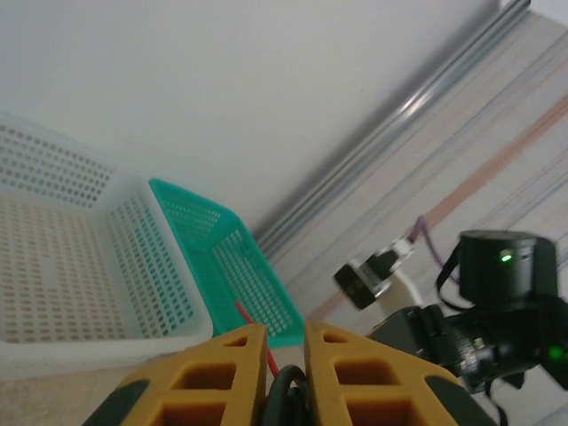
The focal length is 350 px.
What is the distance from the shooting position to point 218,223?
0.798 meters

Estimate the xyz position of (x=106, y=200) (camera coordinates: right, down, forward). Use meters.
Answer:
(-0.294, -0.018, 0.584)

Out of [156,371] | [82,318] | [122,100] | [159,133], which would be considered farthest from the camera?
[159,133]

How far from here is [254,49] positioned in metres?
0.633

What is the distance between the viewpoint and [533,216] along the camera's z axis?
2.324ft

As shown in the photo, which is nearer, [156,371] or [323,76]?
[156,371]

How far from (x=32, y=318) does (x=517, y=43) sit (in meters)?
1.084

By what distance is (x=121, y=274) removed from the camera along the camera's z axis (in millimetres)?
520

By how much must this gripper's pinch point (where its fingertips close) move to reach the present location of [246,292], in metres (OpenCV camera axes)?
(-0.073, 0.138, 0.637)

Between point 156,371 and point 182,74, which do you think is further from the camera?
point 182,74

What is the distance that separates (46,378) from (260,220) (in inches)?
28.37

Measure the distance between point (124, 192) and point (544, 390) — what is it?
83.2 centimetres

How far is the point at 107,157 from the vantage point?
0.559 m

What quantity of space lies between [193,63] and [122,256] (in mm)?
342

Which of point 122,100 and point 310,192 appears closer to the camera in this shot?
point 122,100

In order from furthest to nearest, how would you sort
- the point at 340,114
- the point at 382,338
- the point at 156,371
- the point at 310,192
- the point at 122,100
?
the point at 310,192 > the point at 340,114 > the point at 122,100 > the point at 382,338 > the point at 156,371

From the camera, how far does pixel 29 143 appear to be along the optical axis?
1.552 feet

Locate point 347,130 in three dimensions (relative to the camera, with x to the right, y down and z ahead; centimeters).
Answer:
(18.5, -22.0, 95.4)

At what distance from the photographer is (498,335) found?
0.266 m

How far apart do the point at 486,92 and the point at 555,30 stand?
7.41 inches

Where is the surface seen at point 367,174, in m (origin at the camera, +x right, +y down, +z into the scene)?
(0.233, -0.097, 0.922)

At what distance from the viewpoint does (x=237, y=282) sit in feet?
2.454

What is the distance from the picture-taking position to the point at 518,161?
0.751m

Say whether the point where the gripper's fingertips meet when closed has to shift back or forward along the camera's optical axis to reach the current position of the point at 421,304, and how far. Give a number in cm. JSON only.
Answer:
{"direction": "forward", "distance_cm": 19.5}

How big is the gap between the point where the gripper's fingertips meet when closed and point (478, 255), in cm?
23.8

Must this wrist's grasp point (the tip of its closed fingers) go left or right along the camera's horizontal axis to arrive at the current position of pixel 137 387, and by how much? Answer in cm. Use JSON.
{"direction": "left", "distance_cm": 2.7}

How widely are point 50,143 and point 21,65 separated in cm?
11.0
